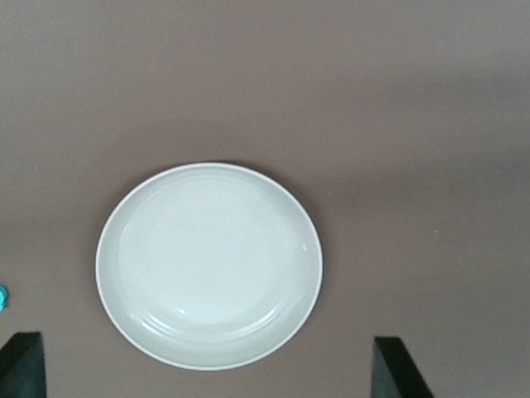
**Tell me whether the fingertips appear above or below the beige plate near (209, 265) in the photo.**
below

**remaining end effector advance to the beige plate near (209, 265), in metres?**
0.343 metres

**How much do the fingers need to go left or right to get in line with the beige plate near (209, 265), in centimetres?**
2.3 centimetres to the left

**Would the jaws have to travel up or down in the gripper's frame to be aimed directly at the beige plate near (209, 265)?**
down

